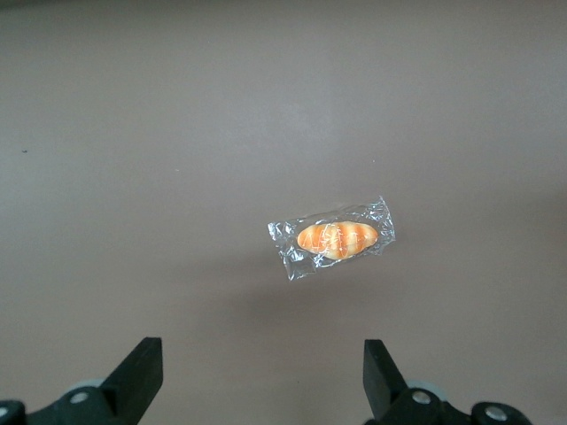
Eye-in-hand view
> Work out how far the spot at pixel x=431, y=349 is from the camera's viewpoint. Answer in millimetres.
613mm
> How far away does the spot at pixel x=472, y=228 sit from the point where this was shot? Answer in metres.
0.590m
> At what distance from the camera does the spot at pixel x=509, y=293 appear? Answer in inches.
23.7in
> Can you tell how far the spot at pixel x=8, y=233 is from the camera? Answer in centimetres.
60.2cm
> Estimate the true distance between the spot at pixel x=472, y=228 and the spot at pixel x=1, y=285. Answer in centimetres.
83.9cm
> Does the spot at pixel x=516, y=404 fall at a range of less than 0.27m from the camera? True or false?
false
